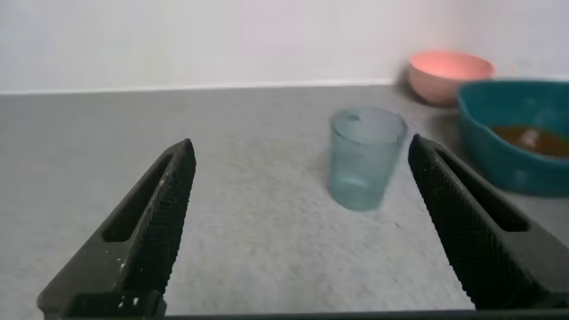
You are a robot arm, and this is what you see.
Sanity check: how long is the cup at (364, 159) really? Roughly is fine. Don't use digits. one hundred thirty-one millimetres
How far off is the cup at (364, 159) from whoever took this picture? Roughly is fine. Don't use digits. three hundred fifteen millimetres
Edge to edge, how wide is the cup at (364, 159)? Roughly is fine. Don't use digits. seventy-five millimetres
